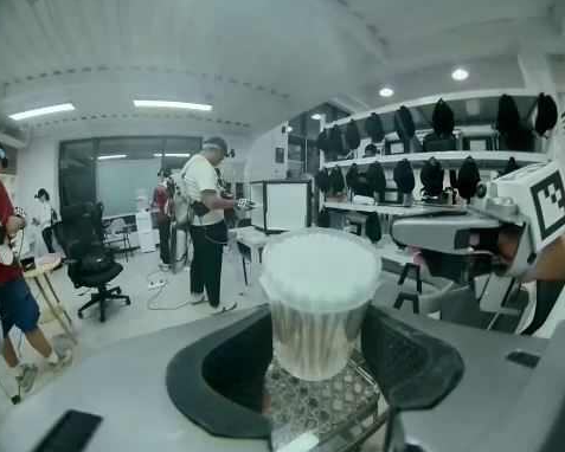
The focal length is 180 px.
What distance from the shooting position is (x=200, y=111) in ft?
10.952

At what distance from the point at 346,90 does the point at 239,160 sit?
3.042m

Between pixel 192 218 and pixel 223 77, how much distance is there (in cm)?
227.2

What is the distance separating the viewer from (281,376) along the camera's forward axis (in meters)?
0.444

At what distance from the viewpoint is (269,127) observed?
163.28 inches

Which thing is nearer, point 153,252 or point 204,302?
point 204,302

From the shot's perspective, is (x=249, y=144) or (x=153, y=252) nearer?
(x=153, y=252)

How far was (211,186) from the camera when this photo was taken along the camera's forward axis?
129.9 cm

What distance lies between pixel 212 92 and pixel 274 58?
1.358m

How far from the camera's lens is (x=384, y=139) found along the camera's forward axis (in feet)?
4.307

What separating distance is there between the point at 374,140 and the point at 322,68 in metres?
1.566

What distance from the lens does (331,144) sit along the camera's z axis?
1.620 m

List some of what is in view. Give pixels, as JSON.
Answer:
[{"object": "white lid", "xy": [320, 266]}, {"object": "container", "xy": [315, 325]}]

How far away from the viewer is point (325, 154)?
1.773m

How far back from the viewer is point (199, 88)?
238.3 cm

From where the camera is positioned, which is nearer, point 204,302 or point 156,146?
point 204,302

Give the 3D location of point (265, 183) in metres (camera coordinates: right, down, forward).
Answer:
(-0.143, -0.351, 1.486)

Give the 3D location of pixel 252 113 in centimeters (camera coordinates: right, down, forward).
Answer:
(-70.8, -243.8, 353.3)
